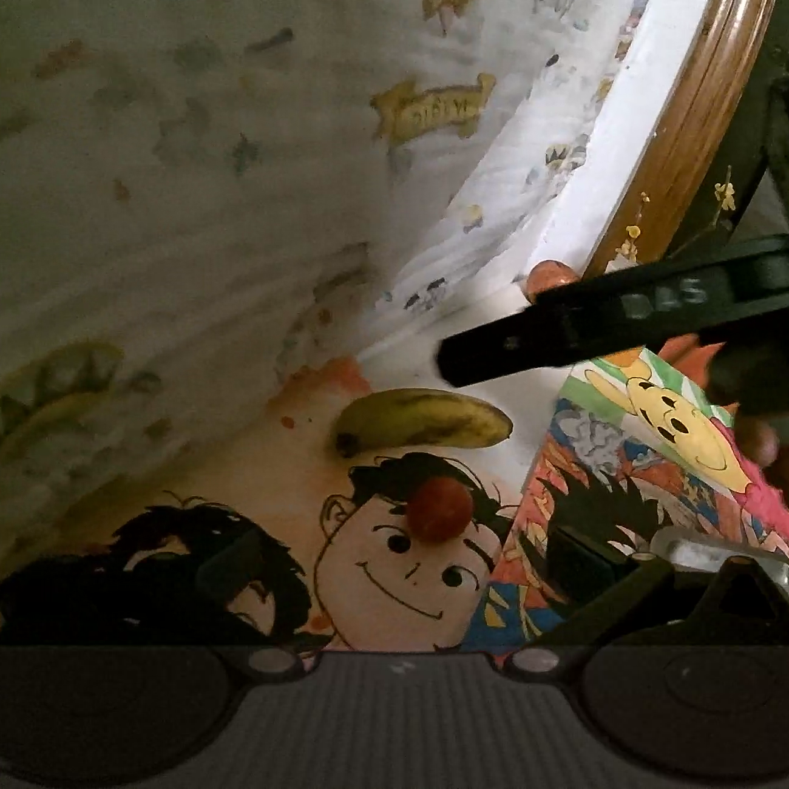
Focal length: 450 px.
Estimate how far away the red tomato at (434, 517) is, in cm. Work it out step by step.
Actual size ≈ 3.1 cm
Edges: (419, 539), (460, 482)
Size in the image = √((460 − 419)² + (539 − 482)²) = 70 px
Distance = focal length × actual size / size in the image = 450 × 3.1 / 70 = 19.9 cm
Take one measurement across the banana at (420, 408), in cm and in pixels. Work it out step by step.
Actual size ≈ 3.0 cm
Edges: (419, 388), (424, 444)
Size in the image = √((424 − 419)² + (444 − 388)²) = 56 px
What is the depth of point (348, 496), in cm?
20.2
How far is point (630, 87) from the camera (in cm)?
37.3
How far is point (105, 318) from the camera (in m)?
0.078
